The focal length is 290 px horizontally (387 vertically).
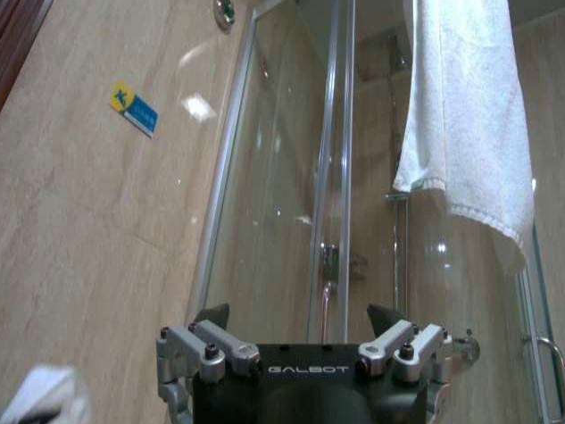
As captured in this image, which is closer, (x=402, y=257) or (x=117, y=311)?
(x=117, y=311)

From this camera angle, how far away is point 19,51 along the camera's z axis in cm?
56.6

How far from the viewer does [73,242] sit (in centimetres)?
61.7

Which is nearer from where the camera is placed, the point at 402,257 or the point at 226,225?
the point at 226,225

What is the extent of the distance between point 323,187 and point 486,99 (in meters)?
0.38

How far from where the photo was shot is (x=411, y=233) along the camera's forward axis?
4.706ft

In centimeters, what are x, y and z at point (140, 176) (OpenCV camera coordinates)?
(-37.3, -7.0, 76.5)

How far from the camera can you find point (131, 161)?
74.9 cm

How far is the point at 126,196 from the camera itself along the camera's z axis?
72.6 cm

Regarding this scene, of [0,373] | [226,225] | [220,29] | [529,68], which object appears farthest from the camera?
[529,68]

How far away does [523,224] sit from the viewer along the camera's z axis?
1.715 feet

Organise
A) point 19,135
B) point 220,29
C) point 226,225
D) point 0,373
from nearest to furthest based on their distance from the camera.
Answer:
point 0,373, point 19,135, point 226,225, point 220,29

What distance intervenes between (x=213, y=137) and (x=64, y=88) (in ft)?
1.44

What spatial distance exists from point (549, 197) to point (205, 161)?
1358mm

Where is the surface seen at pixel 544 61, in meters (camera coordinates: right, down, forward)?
(1.210, -0.522, 1.329)

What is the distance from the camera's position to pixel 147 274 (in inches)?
29.46

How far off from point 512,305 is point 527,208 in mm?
402

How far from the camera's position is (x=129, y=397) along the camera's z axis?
0.67 meters

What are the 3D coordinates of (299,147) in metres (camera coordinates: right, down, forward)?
(0.051, -0.142, 0.861)

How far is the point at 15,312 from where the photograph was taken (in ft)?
1.74

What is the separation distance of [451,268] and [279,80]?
0.97 meters

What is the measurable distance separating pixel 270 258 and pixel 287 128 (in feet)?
1.11

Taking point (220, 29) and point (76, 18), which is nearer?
point (76, 18)
